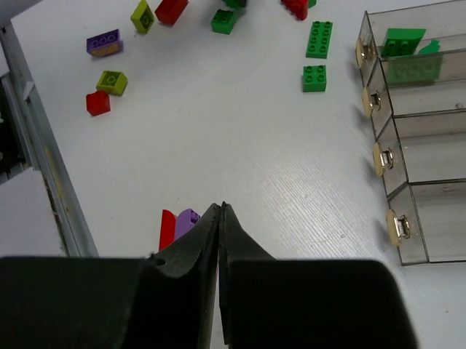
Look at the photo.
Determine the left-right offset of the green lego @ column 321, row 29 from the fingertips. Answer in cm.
Something like 14.1 centimeters right.
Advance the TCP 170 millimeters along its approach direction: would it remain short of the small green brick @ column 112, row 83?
yes
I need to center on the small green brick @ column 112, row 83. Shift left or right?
From what I can see, left.
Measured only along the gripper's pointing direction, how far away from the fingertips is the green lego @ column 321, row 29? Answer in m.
0.379 meters along the approach axis.
